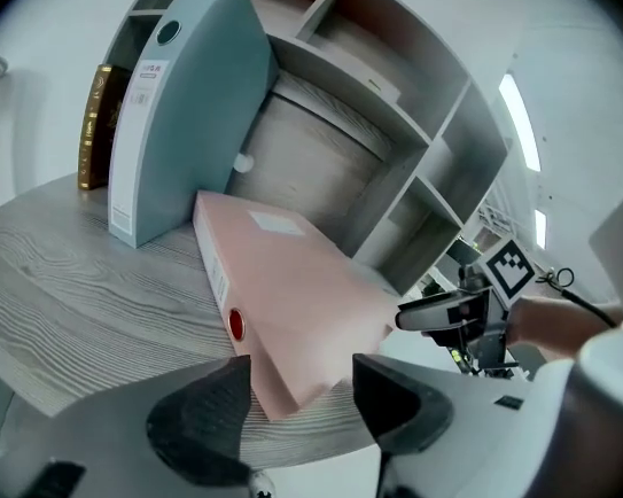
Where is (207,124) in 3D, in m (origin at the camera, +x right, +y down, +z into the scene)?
(-0.136, -0.172, 0.187)

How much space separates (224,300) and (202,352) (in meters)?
0.052

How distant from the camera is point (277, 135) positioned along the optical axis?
0.354 metres

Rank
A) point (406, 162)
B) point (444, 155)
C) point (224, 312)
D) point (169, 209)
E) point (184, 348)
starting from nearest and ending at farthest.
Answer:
point (184, 348), point (224, 312), point (169, 209), point (406, 162), point (444, 155)

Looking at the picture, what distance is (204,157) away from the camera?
22.7 cm

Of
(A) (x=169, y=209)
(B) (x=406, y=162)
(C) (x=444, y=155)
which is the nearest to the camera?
(A) (x=169, y=209)

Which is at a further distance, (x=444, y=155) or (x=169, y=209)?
(x=444, y=155)

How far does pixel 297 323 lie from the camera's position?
11.2 centimetres

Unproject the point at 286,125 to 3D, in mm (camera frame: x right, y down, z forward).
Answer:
(-53, -276, 346)

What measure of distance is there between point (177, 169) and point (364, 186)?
0.409 metres

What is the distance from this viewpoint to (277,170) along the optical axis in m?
0.394

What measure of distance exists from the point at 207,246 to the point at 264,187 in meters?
0.266

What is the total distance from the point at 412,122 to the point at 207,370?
0.416 metres

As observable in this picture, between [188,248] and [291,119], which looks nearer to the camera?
[188,248]

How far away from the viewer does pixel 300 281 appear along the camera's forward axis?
0.142 meters

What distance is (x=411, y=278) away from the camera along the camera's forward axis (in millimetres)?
495

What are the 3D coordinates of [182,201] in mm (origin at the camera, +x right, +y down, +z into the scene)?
(-195, -78, 226)

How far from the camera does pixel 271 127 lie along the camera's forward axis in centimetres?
34.3

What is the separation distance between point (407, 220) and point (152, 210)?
0.614 metres

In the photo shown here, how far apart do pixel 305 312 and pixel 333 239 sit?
1.267 feet

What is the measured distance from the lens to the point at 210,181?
0.283 meters

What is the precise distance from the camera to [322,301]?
136mm

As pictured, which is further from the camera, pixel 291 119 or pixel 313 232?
pixel 291 119
